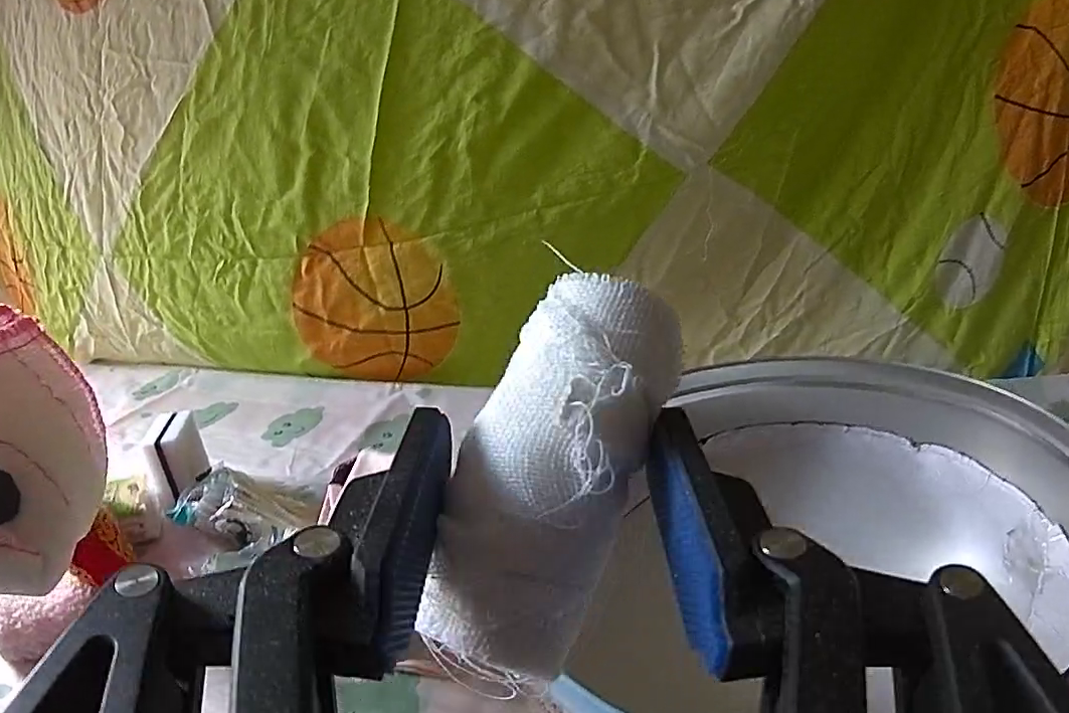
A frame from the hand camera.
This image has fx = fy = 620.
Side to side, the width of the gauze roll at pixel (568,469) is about 1.3 inches.
